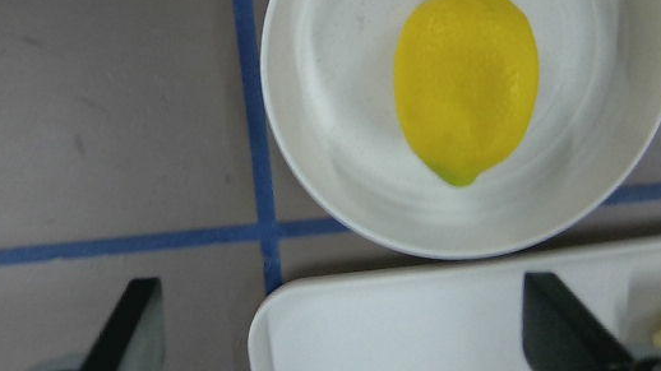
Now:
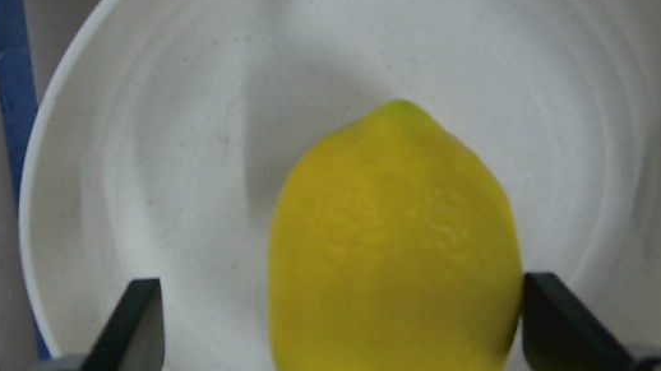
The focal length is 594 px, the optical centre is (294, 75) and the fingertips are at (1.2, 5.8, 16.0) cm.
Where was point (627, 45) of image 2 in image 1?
out of view
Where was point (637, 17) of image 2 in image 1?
out of view
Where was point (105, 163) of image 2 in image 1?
[295, 36]
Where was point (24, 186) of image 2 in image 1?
[263, 45]
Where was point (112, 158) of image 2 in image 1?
[299, 33]
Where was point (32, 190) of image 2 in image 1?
[267, 46]
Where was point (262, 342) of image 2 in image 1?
[388, 149]
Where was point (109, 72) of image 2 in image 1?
out of view
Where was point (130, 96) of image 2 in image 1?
out of view
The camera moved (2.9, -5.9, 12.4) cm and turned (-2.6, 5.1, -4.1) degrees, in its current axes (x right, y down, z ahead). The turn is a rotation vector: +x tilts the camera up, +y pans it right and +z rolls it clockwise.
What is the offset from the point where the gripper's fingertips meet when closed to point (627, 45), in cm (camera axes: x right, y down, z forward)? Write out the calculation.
Same point in image 1: out of view, so can't triangulate
Depth by eye ~ 16.9 cm
Right of the camera = (x - centre x) * depth / focal length = (627 - 294) * 16.9 / 594 = 9.5 cm
Down from the camera = (y - centre y) * depth / focal length = (45 - 75) * 16.9 / 594 = -0.9 cm
Offset = (right, down, depth) - fingertips = (9.5, -0.9, 16.9) - (1.2, 5.8, 16.0) = (8.3, -6.7, 0.9) cm
Between the fingers? no
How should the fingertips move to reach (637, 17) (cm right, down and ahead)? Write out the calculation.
Same point in image 1: out of view, so can't triangulate
Depth by eye ~ 16.4 cm
Right of the camera = (x - centre x) * depth / focal length = (637 - 294) * 16.4 / 594 = 9.5 cm
Down from the camera = (y - centre y) * depth / focal length = (17 - 75) * 16.4 / 594 = -1.6 cm
Offset = (right, down, depth) - fingertips = (9.5, -1.6, 16.4) - (1.2, 5.8, 16.0) = (8.3, -7.4, 0.4) cm
Between the fingers? no
